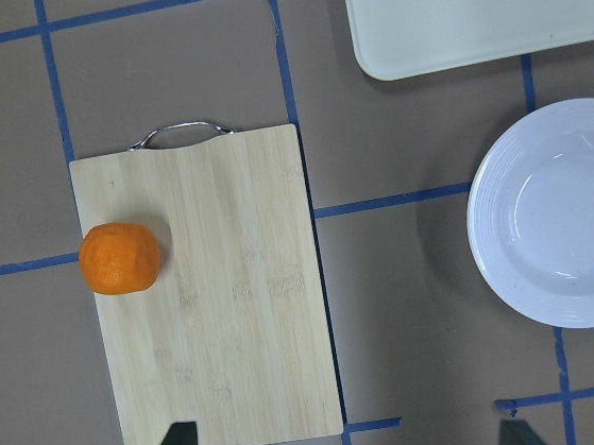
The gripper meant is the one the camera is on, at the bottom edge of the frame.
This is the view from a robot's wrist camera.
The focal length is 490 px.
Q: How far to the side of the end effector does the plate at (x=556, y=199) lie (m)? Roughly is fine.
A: Right 0.24 meters
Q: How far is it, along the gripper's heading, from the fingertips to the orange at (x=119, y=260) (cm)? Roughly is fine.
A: Approximately 29 centimeters
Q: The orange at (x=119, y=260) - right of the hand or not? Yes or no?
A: No
